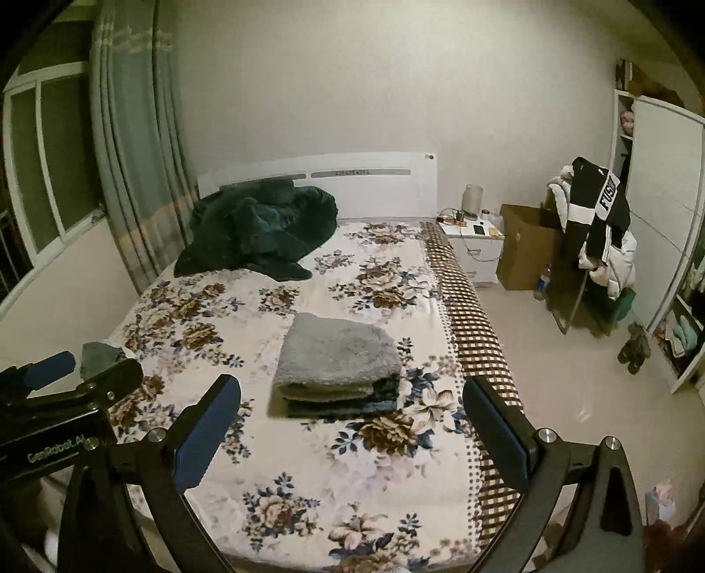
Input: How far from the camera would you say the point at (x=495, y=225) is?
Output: It's 1.93 m away.
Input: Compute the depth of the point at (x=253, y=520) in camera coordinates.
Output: That's 0.50 m.
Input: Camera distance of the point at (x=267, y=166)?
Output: Roughly 1.85 m from the viewpoint.
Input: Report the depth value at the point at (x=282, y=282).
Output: The depth is 1.32 m.
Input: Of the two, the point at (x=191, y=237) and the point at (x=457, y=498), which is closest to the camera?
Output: The point at (x=457, y=498), I think.
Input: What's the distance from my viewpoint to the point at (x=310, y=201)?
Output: I'd say 1.78 m.
